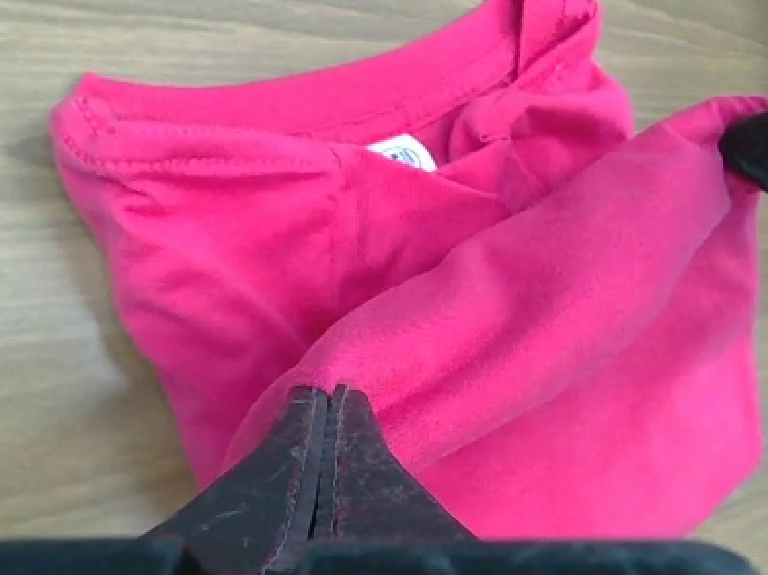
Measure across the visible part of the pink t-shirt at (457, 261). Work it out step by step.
Actual size ≈ 20.5 cm
Opposite edges: (110, 261), (755, 261)
Apparent size = 755 - 110 = 645 px
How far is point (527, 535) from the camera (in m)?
0.22
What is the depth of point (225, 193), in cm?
21.9
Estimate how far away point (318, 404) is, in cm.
13.0
